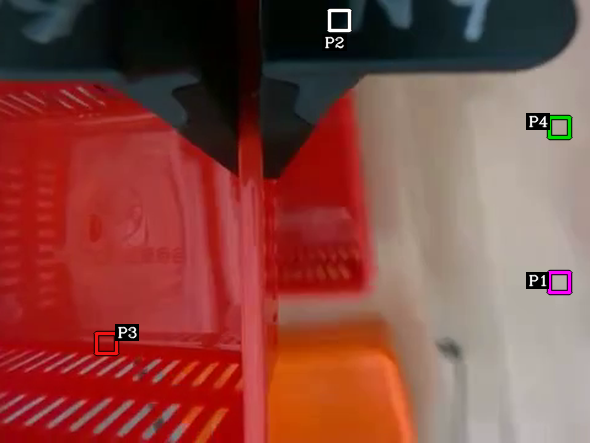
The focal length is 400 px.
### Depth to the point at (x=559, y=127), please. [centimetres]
32.3 cm

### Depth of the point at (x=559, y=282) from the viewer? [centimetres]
34.6 cm

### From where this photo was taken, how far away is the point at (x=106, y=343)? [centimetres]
22.5 cm

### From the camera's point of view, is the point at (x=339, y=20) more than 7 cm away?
no

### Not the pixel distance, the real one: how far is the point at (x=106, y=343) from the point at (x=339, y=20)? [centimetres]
23.5 cm

